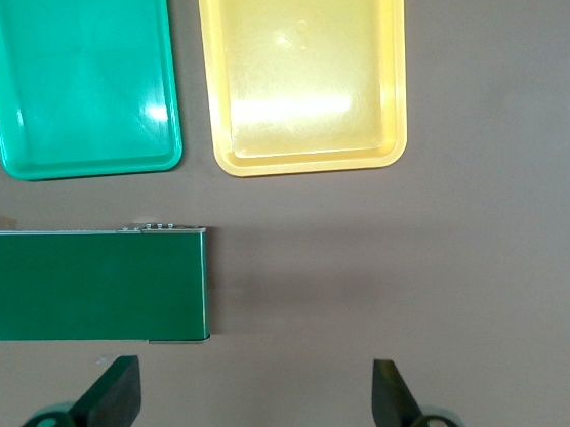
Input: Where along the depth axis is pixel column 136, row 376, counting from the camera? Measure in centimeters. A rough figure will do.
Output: ~15 cm
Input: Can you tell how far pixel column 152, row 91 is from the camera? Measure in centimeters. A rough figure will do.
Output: ~56 cm
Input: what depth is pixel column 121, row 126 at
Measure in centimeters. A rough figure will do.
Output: ~56 cm
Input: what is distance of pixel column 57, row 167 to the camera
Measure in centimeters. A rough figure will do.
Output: ~56 cm
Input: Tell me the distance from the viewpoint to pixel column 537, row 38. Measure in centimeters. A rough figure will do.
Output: ~55 cm
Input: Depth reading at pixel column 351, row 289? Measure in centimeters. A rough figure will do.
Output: ~60 cm
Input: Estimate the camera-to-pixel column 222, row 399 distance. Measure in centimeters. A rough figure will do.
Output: ~62 cm
